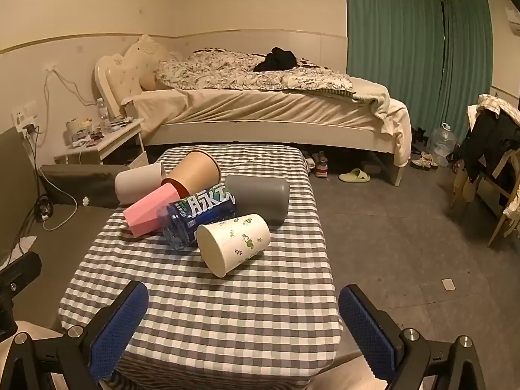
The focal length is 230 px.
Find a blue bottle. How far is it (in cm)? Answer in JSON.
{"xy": [212, 205], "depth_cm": 32.8}
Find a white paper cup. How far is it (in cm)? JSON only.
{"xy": [226, 243], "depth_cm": 26.8}
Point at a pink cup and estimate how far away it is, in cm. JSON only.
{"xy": [142, 218], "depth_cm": 33.8}
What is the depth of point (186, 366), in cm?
20.5
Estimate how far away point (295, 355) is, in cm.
21.1
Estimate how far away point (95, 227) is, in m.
0.698
